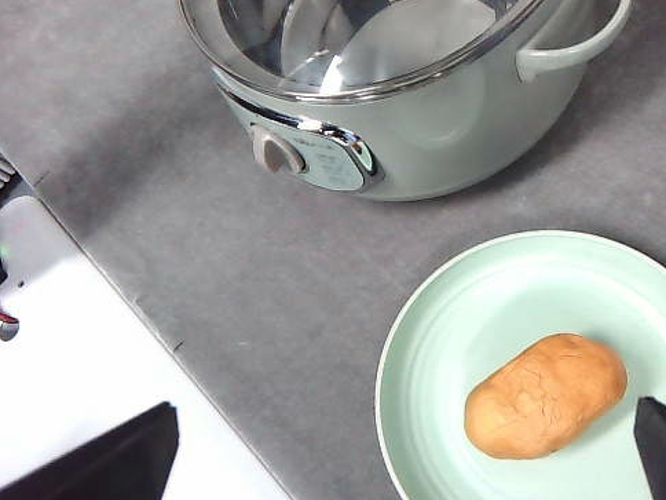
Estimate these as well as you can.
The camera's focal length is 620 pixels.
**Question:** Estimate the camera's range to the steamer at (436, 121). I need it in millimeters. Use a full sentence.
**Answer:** The range from the camera to the steamer at (436, 121) is 342 millimeters.

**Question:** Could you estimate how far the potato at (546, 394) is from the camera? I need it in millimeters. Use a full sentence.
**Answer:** The range from the camera to the potato at (546, 394) is 325 millimeters.

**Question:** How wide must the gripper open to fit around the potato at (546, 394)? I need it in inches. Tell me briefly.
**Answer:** The breadth of the potato at (546, 394) is about 2.0 inches.

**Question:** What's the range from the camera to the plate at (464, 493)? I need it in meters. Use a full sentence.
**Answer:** From the lens, the plate at (464, 493) is about 0.365 meters away.

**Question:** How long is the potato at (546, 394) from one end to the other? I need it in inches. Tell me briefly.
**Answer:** At its longest, the potato at (546, 394) measures roughly 3.6 inches.

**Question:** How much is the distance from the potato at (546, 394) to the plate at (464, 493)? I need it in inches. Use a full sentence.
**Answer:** The actual distance between the potato at (546, 394) and the plate at (464, 493) is close to 3.4 inches.

